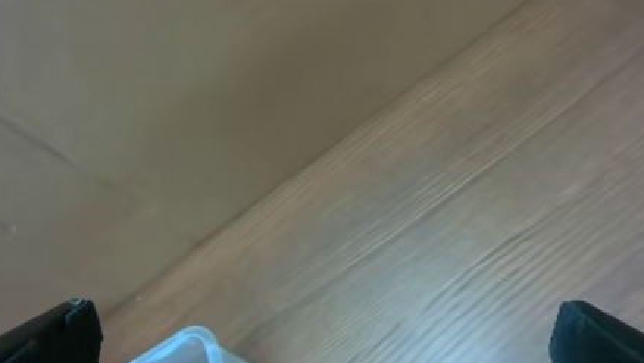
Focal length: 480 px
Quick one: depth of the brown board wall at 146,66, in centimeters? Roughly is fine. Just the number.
46
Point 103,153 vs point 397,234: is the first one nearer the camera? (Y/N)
Y.
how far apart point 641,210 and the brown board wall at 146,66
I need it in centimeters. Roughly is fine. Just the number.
54
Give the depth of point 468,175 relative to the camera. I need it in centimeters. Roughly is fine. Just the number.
60
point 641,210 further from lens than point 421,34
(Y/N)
N.
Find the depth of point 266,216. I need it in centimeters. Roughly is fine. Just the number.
68
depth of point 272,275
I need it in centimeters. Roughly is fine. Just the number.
64
